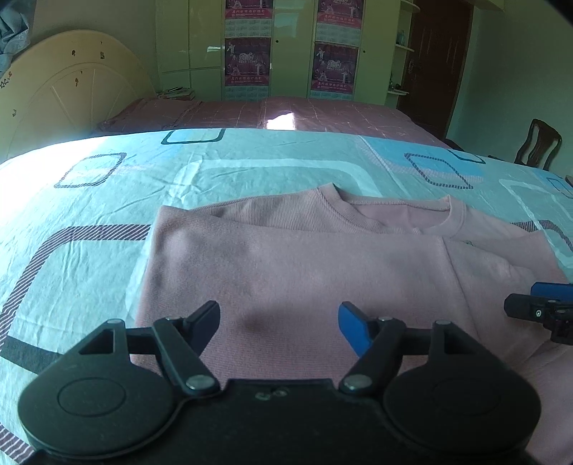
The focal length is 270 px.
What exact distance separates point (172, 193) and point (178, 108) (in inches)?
59.11

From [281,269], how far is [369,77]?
245.4 centimetres

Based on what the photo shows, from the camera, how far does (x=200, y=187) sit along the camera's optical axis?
0.292 metres

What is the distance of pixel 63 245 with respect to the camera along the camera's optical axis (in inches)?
8.27

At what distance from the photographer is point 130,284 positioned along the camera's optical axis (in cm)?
18.7

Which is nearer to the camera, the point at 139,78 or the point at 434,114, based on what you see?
the point at 139,78

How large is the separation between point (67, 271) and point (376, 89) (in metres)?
2.589

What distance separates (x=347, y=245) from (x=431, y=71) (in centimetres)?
325.3

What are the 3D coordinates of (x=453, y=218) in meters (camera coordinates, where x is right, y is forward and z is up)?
(0.206, 0.270, 0.029)

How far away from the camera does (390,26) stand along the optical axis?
1598mm

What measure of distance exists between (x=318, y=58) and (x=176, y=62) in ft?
4.011

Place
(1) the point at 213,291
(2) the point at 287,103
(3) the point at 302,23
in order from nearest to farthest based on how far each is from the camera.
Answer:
1. (1) the point at 213,291
2. (2) the point at 287,103
3. (3) the point at 302,23

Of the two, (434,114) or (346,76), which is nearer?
(346,76)

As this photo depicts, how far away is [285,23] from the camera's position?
63.69 inches

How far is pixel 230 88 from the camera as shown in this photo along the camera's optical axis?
6.547ft

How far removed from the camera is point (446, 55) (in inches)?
80.51

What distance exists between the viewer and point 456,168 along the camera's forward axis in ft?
1.310

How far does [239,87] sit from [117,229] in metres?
2.209

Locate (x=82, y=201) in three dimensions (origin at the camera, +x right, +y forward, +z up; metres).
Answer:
(-0.249, 0.264, 0.051)

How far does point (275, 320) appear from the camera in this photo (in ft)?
0.564

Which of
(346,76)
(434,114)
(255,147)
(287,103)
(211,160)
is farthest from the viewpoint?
(434,114)

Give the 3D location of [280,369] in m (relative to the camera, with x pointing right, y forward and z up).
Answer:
(0.000, 0.146, -0.075)

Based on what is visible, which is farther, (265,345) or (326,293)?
(326,293)
